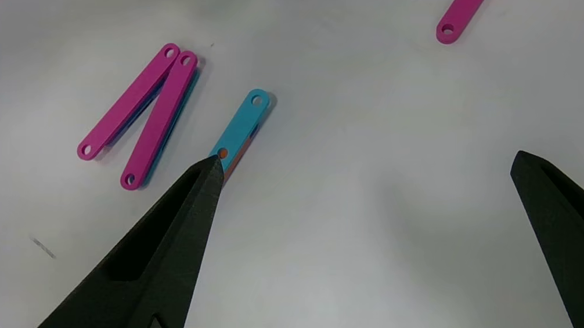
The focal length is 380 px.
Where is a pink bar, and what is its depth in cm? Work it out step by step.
Pixel: (185, 65)
Edges: (128, 190), (191, 52)
Size in the image = √((191 - 128)² + (190 - 52)²) = 152 px
True size ≈ 12.9 cm
Distance from the camera = focal length × true size / size in the image = 380 × 12.9 / 152 = 32.2 cm
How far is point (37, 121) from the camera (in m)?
0.363
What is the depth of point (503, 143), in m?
0.265
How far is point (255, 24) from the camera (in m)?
0.333
